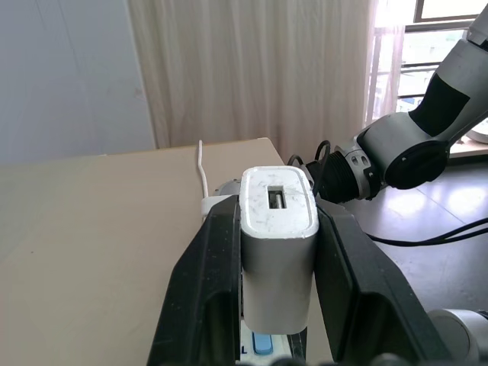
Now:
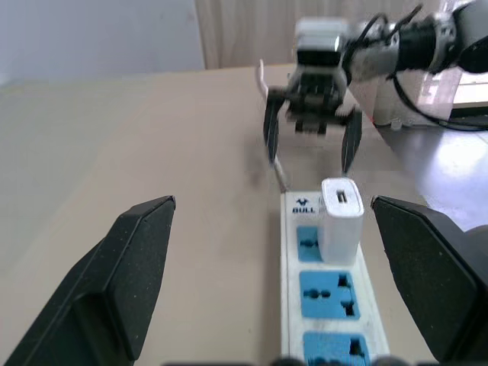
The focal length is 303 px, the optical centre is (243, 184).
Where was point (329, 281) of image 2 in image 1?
out of view
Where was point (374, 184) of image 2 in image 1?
hidden
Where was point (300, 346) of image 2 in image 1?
out of view
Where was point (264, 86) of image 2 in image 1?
[202, 172]
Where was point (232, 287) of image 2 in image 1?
out of view
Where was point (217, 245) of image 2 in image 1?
out of view
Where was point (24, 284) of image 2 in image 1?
out of view
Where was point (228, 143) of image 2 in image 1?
[160, 243]
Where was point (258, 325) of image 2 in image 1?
out of view
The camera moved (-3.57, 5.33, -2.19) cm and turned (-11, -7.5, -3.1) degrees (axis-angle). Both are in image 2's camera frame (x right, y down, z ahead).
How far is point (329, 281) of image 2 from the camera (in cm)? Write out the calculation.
In image 1: out of view, so can't triangulate
Estimated depth ≈ 20.4 cm
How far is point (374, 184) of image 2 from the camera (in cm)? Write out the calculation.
In image 1: hidden, so can't triangulate
Estimated depth ≈ 33.2 cm
